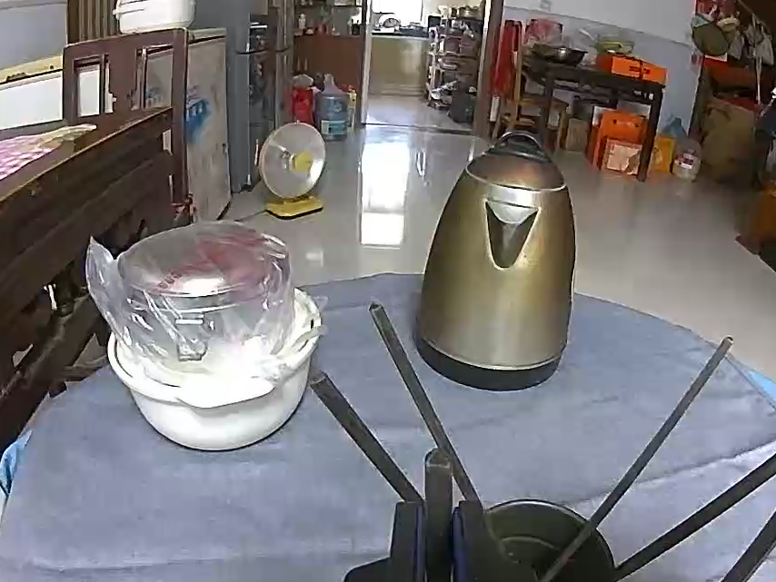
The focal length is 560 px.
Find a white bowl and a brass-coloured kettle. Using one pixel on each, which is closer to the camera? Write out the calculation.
White bowl: pixel (213, 406), depth ≈ 37.3 cm
Brass-coloured kettle: pixel (499, 279), depth ≈ 47.9 cm
Depths: 37.3 < 47.9
Closer to the camera: white bowl
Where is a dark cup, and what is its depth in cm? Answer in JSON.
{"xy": [546, 550], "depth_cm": 29.6}
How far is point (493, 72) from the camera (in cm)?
393.5
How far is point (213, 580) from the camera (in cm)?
33.8
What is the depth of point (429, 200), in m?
2.802
